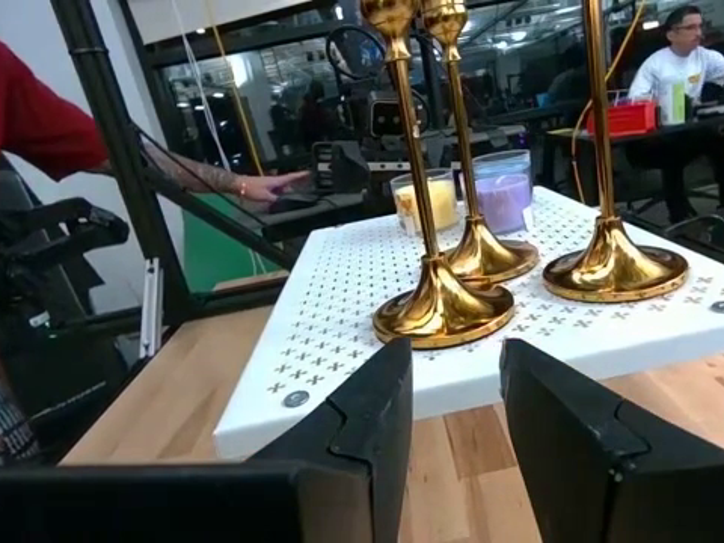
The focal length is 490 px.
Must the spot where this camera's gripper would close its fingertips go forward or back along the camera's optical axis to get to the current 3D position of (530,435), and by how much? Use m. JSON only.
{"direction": "back", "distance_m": 0.023}

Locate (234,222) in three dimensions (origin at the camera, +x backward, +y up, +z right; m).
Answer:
(-0.764, 0.074, -0.189)

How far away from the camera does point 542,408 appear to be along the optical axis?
0.256 ft

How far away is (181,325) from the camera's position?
31.59 inches

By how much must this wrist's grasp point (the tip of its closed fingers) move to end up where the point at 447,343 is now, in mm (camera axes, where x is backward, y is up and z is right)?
(-94, -11, 13)

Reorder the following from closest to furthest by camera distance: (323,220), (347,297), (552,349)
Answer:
1. (552,349)
2. (347,297)
3. (323,220)

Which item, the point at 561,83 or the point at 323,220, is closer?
the point at 323,220

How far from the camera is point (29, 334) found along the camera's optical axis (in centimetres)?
82.4

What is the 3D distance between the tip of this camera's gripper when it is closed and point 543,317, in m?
0.115

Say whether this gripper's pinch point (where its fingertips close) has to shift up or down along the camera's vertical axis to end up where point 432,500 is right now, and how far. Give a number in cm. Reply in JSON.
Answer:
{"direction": "down", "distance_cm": 13.8}

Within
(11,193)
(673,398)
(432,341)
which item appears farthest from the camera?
(11,193)

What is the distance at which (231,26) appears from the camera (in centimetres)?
375.1

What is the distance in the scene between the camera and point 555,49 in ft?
11.420

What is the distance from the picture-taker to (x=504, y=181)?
13.64 inches

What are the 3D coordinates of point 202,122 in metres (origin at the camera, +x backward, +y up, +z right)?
(-3.889, 1.137, -1.201)

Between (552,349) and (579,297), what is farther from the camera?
(579,297)

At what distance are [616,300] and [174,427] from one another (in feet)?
1.452

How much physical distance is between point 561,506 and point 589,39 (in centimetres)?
19.9

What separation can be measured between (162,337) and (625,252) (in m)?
0.701

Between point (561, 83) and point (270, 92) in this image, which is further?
point (270, 92)

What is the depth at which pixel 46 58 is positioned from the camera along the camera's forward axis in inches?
117.55

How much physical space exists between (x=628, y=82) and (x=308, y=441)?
284.0 centimetres

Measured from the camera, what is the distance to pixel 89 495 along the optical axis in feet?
0.122

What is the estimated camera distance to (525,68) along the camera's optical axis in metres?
3.539

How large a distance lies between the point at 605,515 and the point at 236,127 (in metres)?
4.132

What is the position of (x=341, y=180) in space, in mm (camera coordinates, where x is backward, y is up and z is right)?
(-563, 104, -21)

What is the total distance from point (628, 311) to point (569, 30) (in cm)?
396.2
